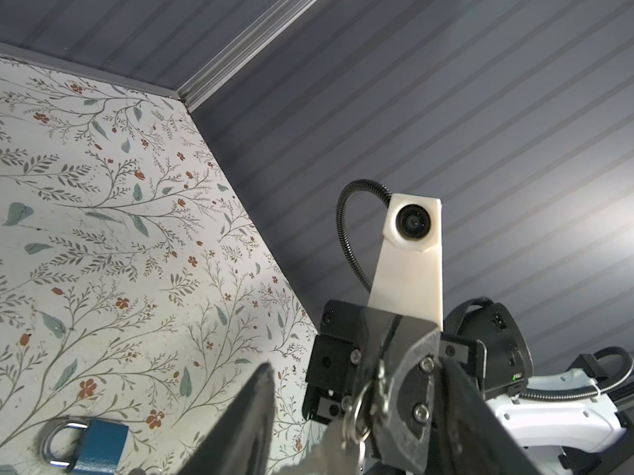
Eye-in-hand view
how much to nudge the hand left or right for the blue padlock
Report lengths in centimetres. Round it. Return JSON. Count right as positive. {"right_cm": -22}
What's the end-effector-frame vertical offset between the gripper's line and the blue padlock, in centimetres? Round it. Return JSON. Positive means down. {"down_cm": 22}
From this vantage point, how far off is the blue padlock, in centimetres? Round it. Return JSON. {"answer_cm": 28}
